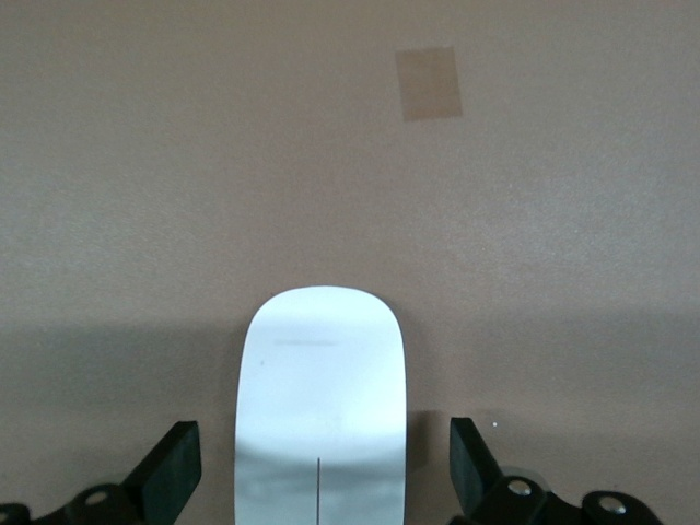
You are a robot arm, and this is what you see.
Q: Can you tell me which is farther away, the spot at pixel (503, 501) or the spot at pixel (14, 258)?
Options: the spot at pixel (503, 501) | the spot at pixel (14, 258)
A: the spot at pixel (14, 258)
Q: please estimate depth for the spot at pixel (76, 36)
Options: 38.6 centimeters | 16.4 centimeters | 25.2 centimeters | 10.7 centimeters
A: 16.4 centimeters
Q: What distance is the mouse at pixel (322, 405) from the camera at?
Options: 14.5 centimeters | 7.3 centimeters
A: 14.5 centimeters
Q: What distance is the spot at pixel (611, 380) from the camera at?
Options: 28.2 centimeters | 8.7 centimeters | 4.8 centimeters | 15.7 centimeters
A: 15.7 centimeters
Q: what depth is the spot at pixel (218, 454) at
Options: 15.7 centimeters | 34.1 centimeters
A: 15.7 centimeters
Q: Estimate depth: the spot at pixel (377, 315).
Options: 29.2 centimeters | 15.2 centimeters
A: 15.2 centimeters
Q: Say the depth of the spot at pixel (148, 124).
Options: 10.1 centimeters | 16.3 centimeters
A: 16.3 centimeters
